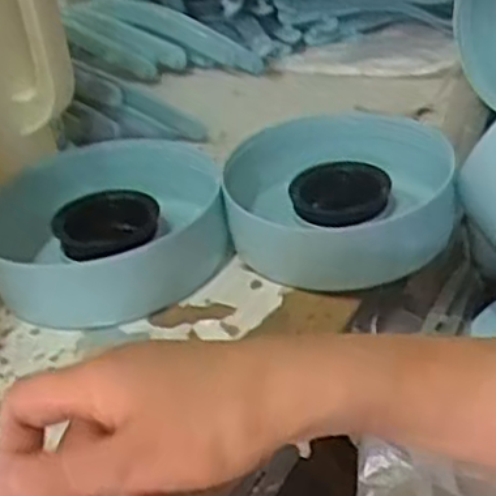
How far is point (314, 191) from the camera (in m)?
0.56
